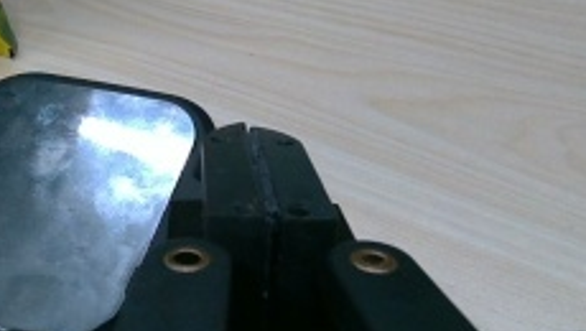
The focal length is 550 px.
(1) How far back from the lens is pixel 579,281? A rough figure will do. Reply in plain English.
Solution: Pixel 579,281 sits about 206 millimeters away.
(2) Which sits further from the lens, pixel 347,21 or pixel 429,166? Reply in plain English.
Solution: Pixel 347,21.
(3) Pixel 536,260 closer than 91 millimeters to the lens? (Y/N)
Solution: N
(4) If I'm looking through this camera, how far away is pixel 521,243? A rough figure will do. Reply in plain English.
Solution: I'd estimate 214 millimeters.
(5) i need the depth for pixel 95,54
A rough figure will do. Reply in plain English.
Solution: Around 288 millimeters.
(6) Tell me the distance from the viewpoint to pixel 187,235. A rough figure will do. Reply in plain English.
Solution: About 84 millimeters.
